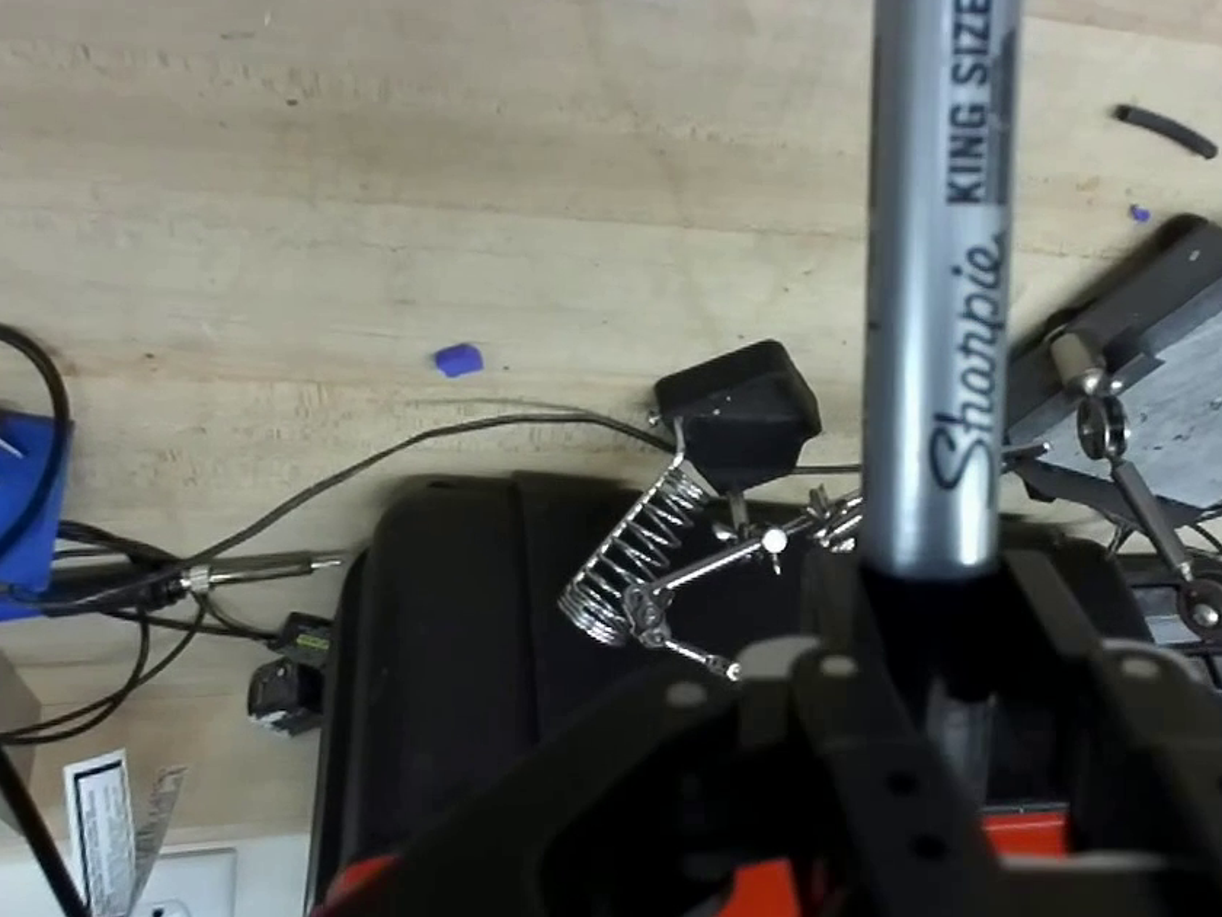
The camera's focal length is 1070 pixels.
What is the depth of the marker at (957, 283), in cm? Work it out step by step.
Actual span ≈ 2.0 cm
Opposite edges: (867, 280), (1008, 285)
Apparent span = √((1008 - 867)² + (285 - 280)²) = 141 px
Depth = focal length × actual span / apparent span = 1070 × 2.0 / 141 = 15.2 cm
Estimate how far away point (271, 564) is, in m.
0.494
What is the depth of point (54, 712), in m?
0.599
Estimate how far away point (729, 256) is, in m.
0.373
